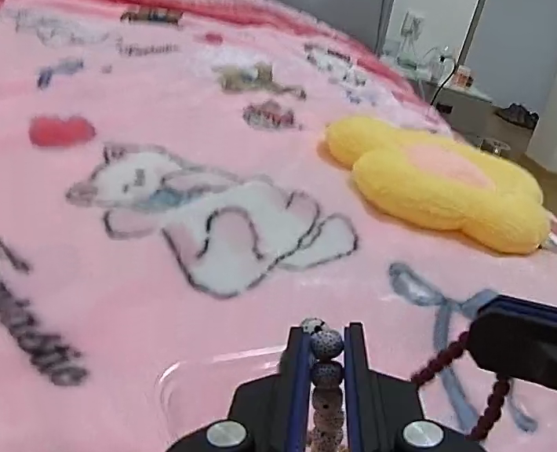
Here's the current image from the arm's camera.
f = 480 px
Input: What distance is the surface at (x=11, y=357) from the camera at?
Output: Its depth is about 0.24 metres.
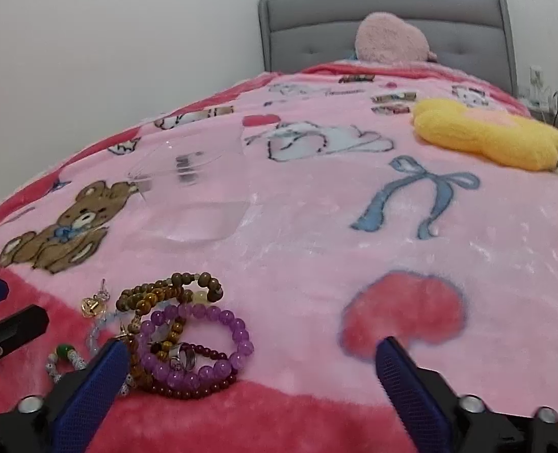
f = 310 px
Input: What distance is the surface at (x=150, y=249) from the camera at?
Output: Its depth is about 0.27 metres.
